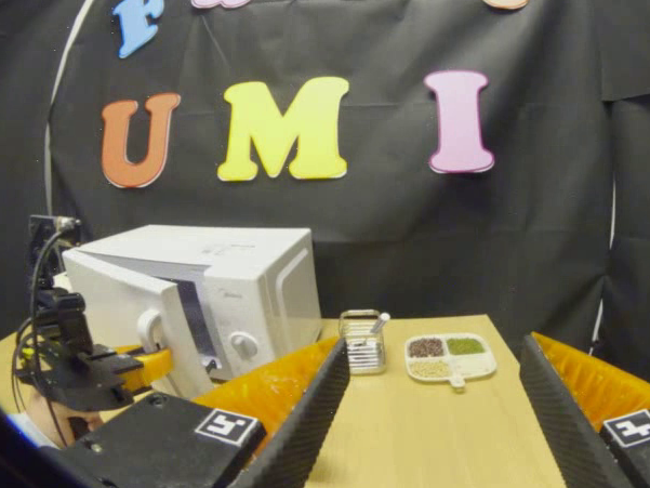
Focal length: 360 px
Q: What's the z-distance of pixel 617,429 from the camera? (in cm)
A: 5.3 centimeters
Q: What's the z-distance of pixel 345,108 from the camera? (in cm)
A: 83.1 centimeters
Q: What's the z-distance of pixel 266,91 from the camera? (in cm)
A: 86.2 centimeters
Q: What's the z-distance of pixel 596,395 from the camera? (in cm)
A: 7.6 centimeters
